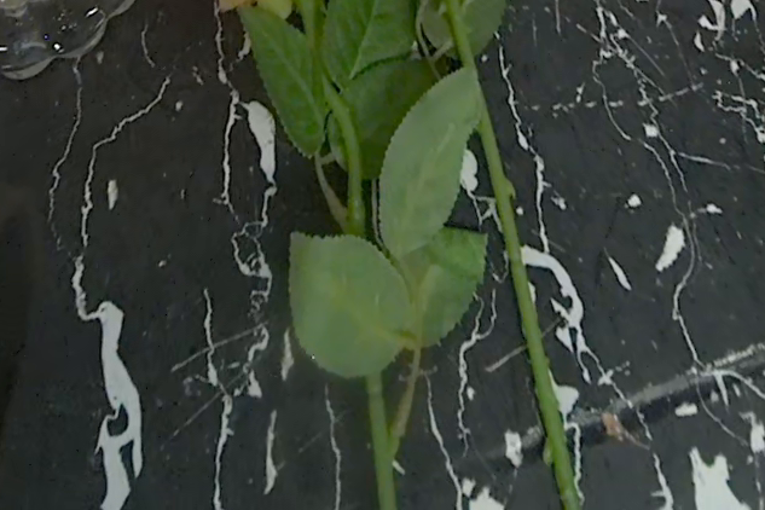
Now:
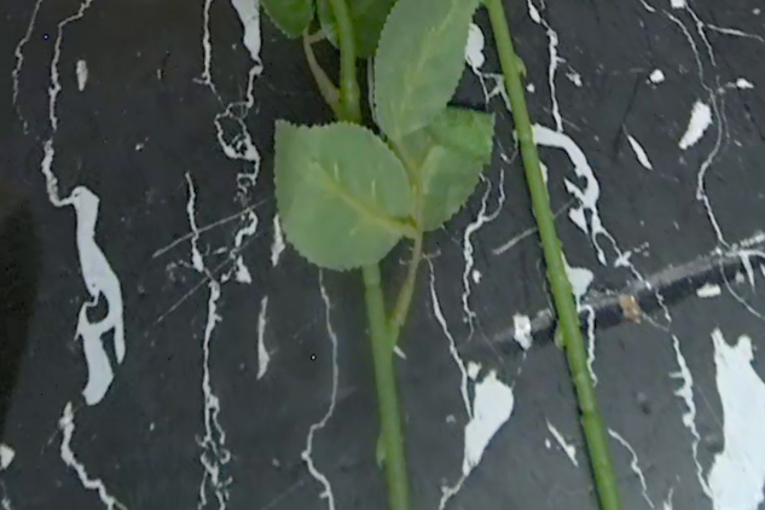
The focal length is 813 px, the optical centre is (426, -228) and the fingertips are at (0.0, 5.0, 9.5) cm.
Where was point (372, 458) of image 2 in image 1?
out of view
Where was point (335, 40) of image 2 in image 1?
[343, 162]
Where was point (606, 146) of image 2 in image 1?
[588, 267]
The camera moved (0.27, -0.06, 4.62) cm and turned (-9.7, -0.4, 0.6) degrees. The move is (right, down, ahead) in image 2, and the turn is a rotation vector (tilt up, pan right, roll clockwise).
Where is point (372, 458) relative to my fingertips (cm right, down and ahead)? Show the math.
Same point in image 1: out of view, so can't triangulate
Estimated depth ≈ 22.3 cm
Right of the camera ≈ -1.5 cm
Down from the camera ≈ 17.7 cm
Offset = (right, down, depth) - fingertips = (-1.5, 17.7, 22.3) - (0.0, 5.0, 9.5) = (-1.5, 12.7, 12.8) cm
Between the fingers? no
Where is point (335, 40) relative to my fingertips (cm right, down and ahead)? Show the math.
Same point in image 1: (343, 162)
Lens distortion: small, but non-square pixels can throw off triangulation
Estimated depth ≈ 25.9 cm
Right of the camera ≈ -2.9 cm
Down from the camera ≈ 8.0 cm
Offset = (right, down, depth) - fingertips = (-2.9, 8.0, 25.9) - (0.0, 5.0, 9.5) = (-2.9, 3.0, 16.4) cm
Between the fingers? no
